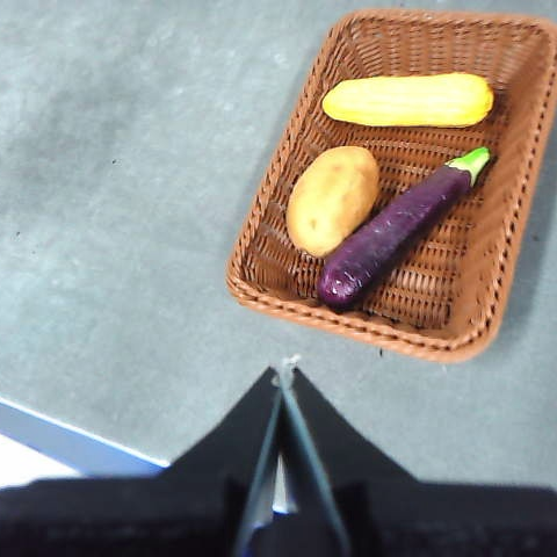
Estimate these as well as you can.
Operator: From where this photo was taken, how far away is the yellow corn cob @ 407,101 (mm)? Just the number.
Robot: 418
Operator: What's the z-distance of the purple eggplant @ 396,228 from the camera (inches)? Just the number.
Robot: 15.1
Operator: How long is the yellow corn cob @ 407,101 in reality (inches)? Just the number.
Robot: 5.3
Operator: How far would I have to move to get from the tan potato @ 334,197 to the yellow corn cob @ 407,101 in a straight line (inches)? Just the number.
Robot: 4.3
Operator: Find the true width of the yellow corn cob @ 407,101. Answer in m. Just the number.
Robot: 0.038
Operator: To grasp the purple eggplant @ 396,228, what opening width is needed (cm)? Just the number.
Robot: 3.3
